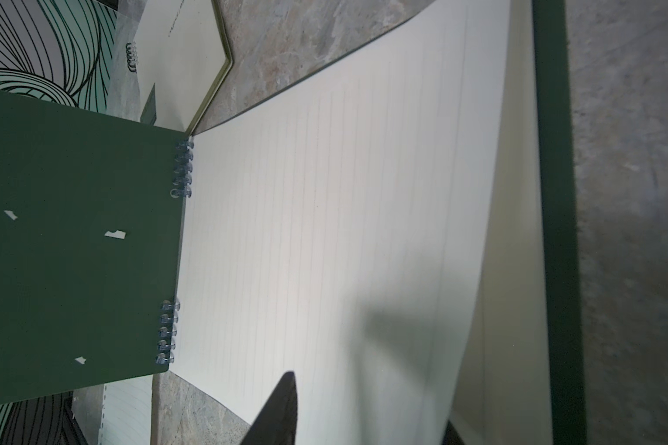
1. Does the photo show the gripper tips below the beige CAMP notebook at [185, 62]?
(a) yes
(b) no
(a) yes
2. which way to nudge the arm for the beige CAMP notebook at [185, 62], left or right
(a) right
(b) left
(b) left
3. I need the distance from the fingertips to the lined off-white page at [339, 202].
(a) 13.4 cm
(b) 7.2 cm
(b) 7.2 cm
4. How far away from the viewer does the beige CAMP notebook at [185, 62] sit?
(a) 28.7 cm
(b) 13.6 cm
(a) 28.7 cm
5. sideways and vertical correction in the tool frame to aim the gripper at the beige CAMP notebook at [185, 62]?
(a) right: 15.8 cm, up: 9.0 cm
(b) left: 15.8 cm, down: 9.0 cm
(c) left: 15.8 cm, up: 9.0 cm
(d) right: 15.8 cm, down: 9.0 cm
(c) left: 15.8 cm, up: 9.0 cm
